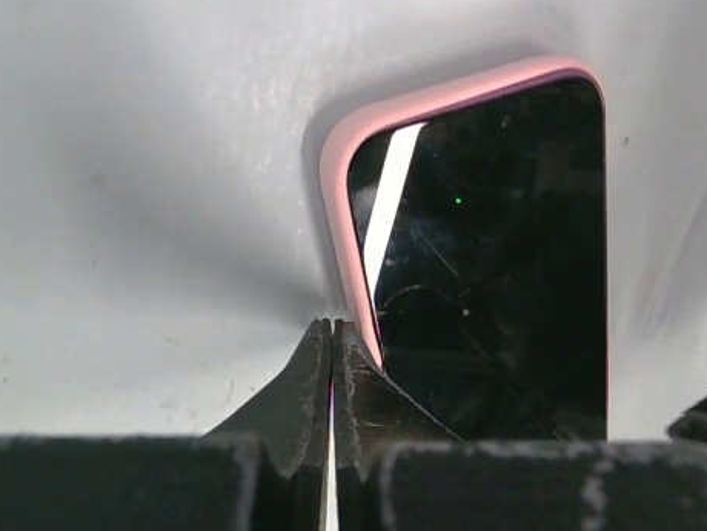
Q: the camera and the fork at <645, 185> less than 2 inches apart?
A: This photo doesn't show any fork.
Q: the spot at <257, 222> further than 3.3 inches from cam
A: yes
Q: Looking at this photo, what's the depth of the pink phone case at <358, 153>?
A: It's roughly 5.0 inches from the lens.
